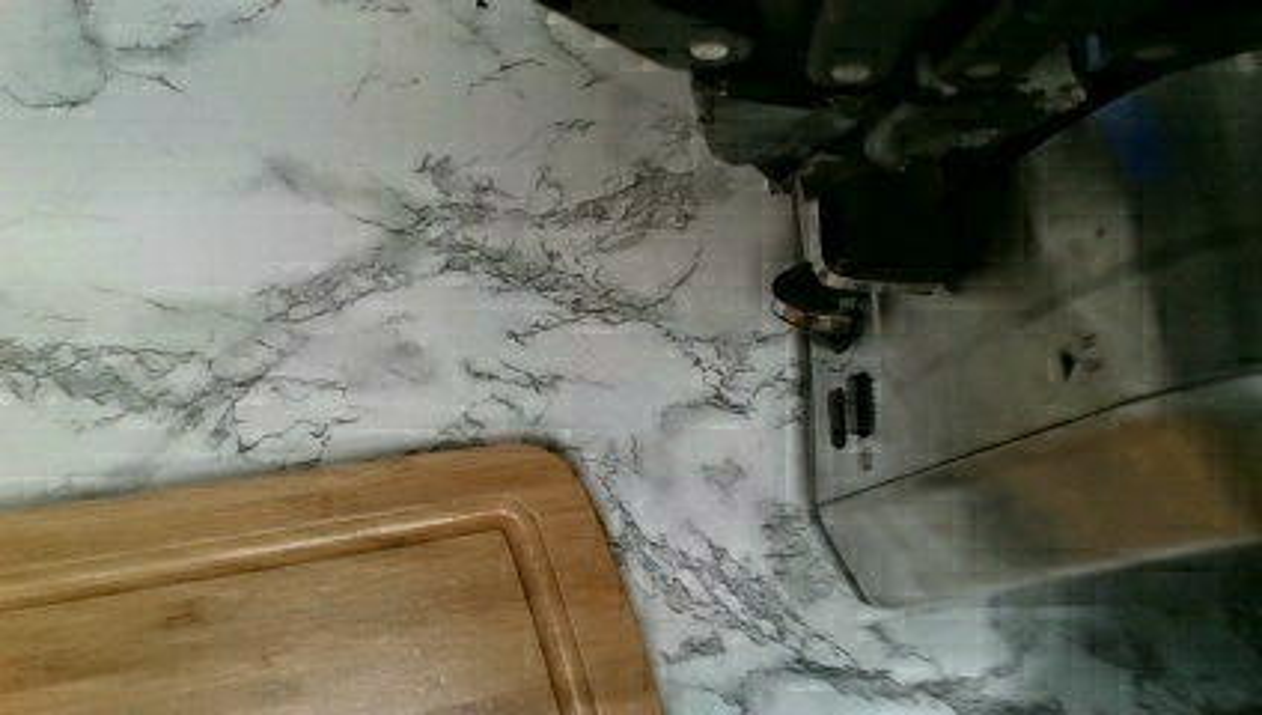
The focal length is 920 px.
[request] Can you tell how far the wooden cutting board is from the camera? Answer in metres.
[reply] About 0.245 meters.
